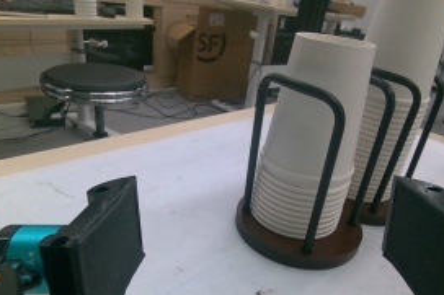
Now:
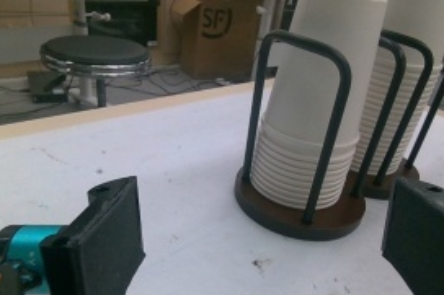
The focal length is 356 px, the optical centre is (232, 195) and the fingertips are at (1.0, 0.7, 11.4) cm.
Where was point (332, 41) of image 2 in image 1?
[325, 85]
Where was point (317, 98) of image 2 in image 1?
[313, 135]
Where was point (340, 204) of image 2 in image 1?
[337, 233]
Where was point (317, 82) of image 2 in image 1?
[312, 120]
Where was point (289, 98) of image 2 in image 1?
[287, 135]
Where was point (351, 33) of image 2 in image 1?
[343, 78]
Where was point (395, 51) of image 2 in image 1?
[385, 89]
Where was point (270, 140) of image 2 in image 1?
[269, 174]
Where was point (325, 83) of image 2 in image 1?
[320, 122]
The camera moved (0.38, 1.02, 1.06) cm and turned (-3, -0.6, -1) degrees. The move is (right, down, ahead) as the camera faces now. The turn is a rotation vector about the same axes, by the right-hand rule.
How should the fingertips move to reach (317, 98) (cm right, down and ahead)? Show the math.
In image 1: (313, 135)
Lens distortion: small
Without the rotation = (313, 135) rotated by (3, 0.6, 1) degrees = (319, 117)
Shift in y = 117 - 98 = 19 px
Pixels from centre = 117 - 195 = -78 px
Depth = (focal length · move down - pixels from centre · move ahead) / shift = (356 · 1.02 - (-78) · 1.06) / 19 = (363.12 - (-82.68)) / 19 = 445.8 / 19 = 23.5 cm
Right of the camera = (x - centre x) · depth / focal length = (317 - 232) · 23.5 / 356 = 5.6 cm
Down from the camera = (y - centre y) · depth / focal length = (98 - 195) · 23.5 / 356 = -6.4 cm
From the fingertips = (right, down, depth) - fingertips = (5.6, -6.4, 23.5) - (1.0, 0.7, 11.4) = (4.6, -7.1, 12.1) cm
Would closing now pinch that exact spot? no
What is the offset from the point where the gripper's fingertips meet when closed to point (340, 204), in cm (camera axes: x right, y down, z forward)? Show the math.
In image 1: (337, 233)
Lens distortion: small
Without the rotation = (337, 233) rotated by (3, 0.6, 1) degrees = (340, 216)
Shift in y = 216 - 204 = 12 px
Pixels from centre = 216 - 195 = 21 px
Depth = (focal length · move down - pixels from centre · move ahead) / shift = (356 · 1.02 - 21 · 1.06) / 12 = (363.12 - 22.26) / 12 = 340.86 / 12 = 28.4 cm
Right of the camera = (x - centre x) · depth / focal length = (340 - 232) · 28.4 / 356 = 8.6 cm
Down from the camera = (y - centre y) · depth / focal length = (204 - 195) · 28.4 / 356 = 0.7 cm
From the fingertips = (right, down, depth) - fingertips = (8.6, 0.7, 28.4) - (1.0, 0.7, 11.4) = (7.6, 0.0, 17.0) cm
Would closing now pinch that exact spot? no
